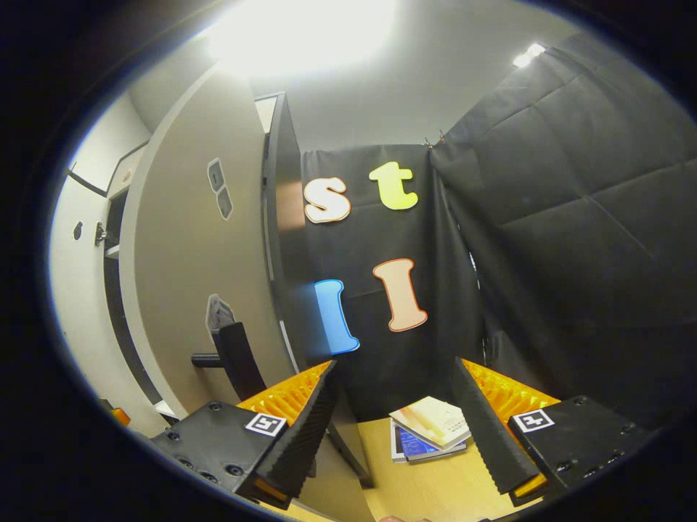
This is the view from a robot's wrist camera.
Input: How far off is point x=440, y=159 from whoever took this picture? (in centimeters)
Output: 97.3
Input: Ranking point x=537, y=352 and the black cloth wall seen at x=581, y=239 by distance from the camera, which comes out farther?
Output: point x=537, y=352
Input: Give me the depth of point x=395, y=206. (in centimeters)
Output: 94.9
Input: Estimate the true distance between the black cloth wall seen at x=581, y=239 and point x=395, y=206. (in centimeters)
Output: 73.2
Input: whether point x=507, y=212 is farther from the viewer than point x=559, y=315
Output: yes
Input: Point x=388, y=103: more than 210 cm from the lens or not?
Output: no
